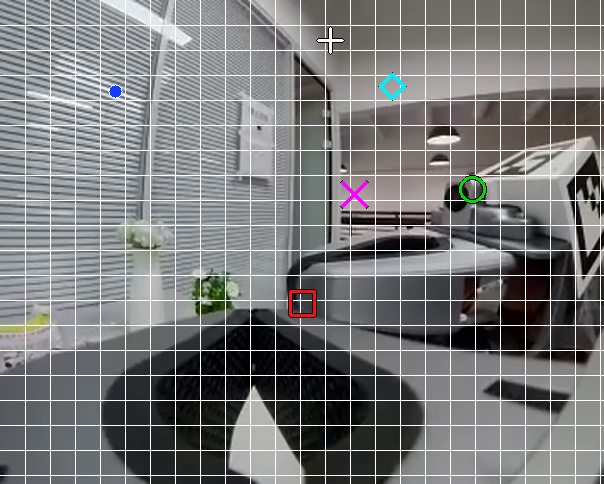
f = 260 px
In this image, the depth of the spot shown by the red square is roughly 0.4 feet.
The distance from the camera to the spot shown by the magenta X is 15.9 feet.
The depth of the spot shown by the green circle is 0.5 feet.
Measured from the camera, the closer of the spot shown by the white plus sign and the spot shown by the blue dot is the spot shown by the blue dot.
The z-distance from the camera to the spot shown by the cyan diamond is 7.8 feet.
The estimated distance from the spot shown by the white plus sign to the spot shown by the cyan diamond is 3.1 feet.
